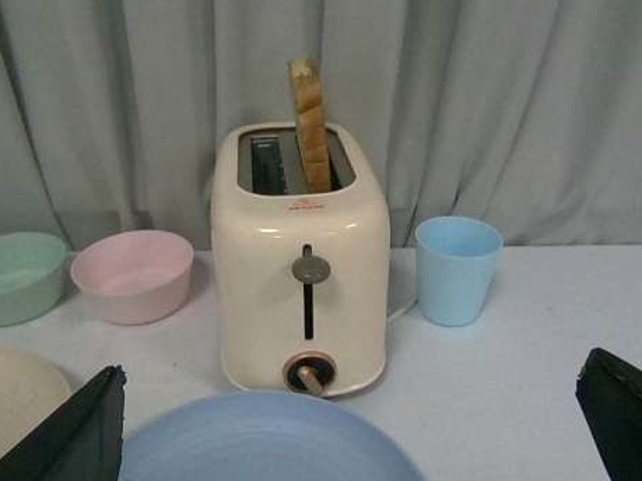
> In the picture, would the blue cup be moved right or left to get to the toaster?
left
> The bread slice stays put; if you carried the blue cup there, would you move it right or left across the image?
left
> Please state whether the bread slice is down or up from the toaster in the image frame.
up
